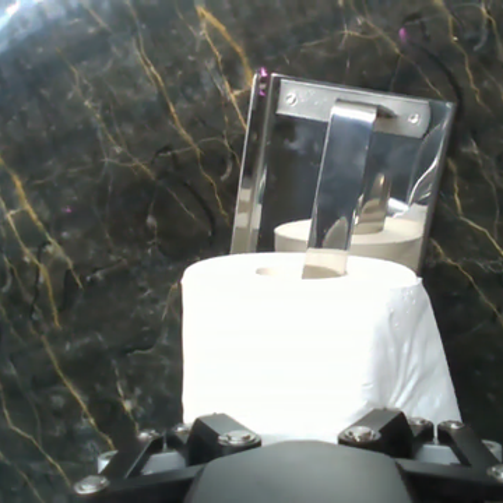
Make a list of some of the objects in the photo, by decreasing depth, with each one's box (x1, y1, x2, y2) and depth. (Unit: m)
1. white toilet paper roll: [275, 218, 423, 271], 0.331 m
2. metal toilet paper holder: [231, 74, 455, 278], 0.264 m

